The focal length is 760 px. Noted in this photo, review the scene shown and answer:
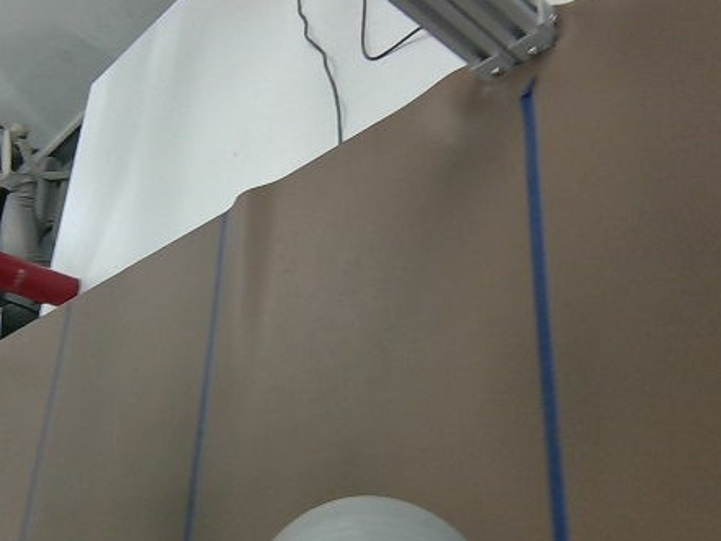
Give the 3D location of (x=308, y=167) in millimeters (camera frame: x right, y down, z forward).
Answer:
(-54, -105, 775)

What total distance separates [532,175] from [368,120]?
0.380 m

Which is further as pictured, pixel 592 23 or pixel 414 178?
pixel 414 178

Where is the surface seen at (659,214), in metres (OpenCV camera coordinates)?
(0.183, -0.034, 0.481)

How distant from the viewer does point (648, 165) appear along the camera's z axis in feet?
1.634

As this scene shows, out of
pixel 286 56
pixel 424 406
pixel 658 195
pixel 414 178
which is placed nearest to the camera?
pixel 658 195

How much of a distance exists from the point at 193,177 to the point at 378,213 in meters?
0.602

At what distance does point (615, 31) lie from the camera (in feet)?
1.810

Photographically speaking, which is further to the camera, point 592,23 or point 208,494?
point 208,494

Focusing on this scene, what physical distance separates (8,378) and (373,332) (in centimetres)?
84.2

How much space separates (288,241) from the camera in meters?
0.757

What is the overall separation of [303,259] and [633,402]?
361mm

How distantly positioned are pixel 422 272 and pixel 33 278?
964mm

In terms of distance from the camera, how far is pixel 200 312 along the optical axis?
0.835 meters

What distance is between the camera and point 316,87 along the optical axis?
1014 millimetres

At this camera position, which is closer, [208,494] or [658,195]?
[658,195]

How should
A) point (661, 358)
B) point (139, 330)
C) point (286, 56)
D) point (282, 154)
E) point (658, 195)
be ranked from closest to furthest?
1. point (661, 358)
2. point (658, 195)
3. point (139, 330)
4. point (282, 154)
5. point (286, 56)

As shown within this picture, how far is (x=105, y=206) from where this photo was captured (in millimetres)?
1428

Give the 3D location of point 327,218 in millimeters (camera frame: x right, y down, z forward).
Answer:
(-31, -50, 722)

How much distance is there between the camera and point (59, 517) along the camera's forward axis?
3.007 ft

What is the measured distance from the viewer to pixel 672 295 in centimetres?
45.7

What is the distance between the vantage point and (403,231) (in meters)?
0.640

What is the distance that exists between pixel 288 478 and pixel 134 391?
0.324 m
